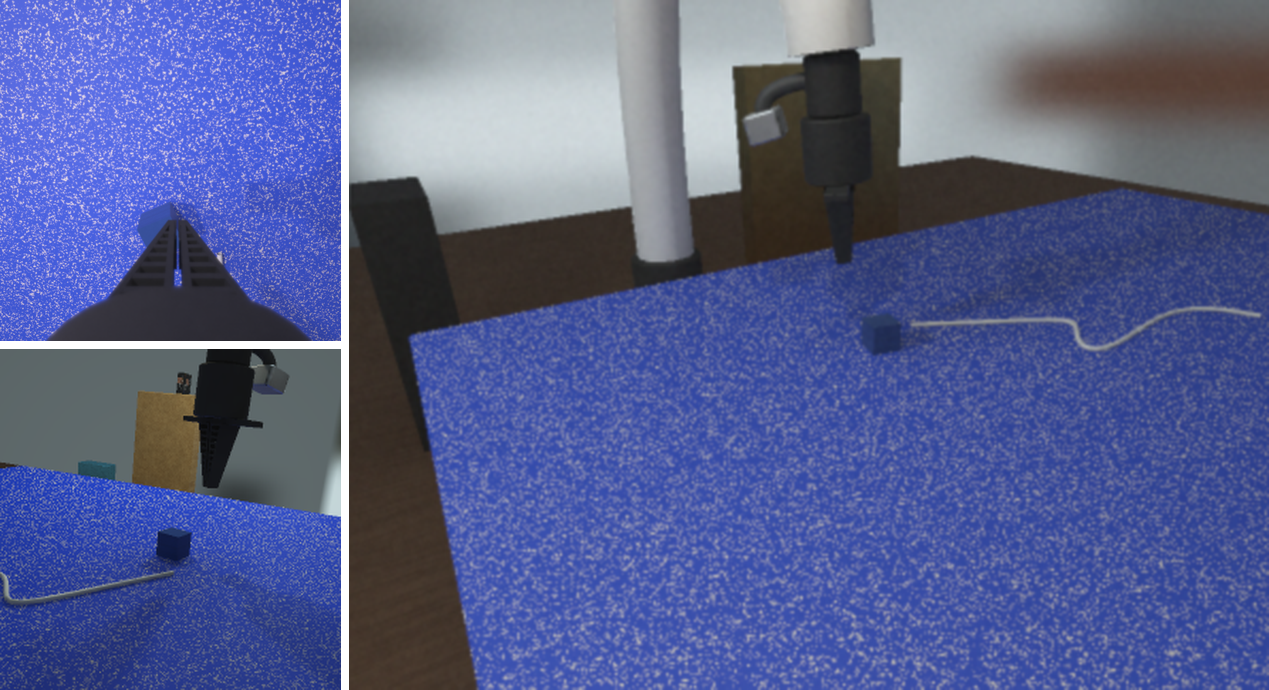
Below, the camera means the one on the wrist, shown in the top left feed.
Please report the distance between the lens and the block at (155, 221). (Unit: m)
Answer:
0.176 m
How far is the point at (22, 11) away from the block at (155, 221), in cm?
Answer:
17.6 cm
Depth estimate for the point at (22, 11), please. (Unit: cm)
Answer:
16.5 cm
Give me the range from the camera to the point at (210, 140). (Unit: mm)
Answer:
188 mm
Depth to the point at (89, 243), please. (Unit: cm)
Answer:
21.2 cm
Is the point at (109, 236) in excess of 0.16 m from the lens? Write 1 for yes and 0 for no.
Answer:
1
